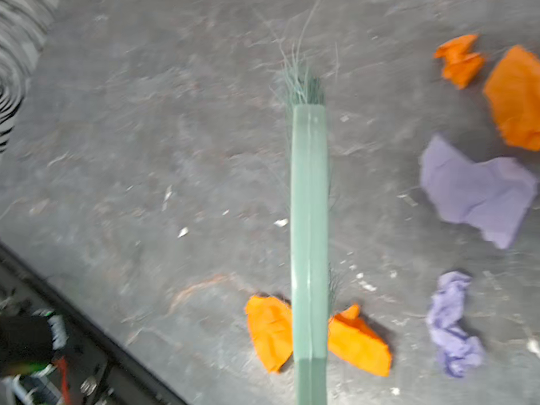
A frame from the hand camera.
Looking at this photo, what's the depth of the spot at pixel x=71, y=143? 538 millimetres.
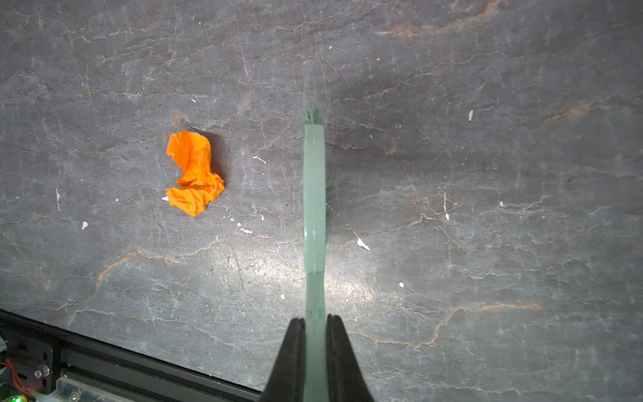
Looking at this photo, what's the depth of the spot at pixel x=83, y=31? 247 millimetres.
